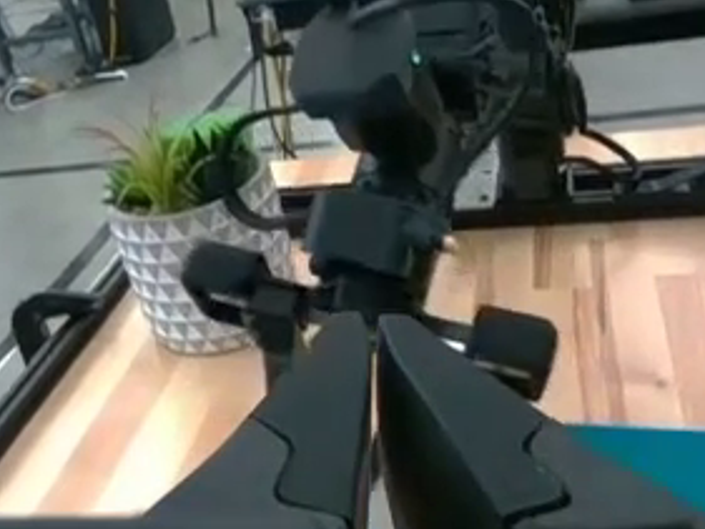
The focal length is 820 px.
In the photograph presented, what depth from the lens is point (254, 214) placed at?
570mm

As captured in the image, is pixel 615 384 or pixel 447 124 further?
pixel 615 384

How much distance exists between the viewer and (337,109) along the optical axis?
1.219 feet

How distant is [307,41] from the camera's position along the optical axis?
389 mm

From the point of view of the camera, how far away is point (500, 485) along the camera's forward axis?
65 millimetres

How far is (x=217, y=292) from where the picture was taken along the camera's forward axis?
412mm

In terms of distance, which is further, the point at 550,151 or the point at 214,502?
the point at 550,151

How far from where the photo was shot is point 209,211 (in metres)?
0.577

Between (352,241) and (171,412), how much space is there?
0.282 meters

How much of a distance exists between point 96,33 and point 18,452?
362.5 centimetres

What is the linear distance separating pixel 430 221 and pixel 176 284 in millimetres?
289

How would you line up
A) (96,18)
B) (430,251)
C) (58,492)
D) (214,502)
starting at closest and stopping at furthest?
(214,502)
(430,251)
(58,492)
(96,18)

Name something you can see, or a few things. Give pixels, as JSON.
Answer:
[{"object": "white patterned plant pot", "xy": [179, 261]}]

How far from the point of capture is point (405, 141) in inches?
15.55

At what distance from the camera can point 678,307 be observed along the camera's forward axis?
599mm

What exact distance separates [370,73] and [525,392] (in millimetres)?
163

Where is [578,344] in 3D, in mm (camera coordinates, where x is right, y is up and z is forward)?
(155, -55, 579)

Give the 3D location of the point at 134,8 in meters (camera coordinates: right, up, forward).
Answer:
(-1.069, 1.251, 3.832)
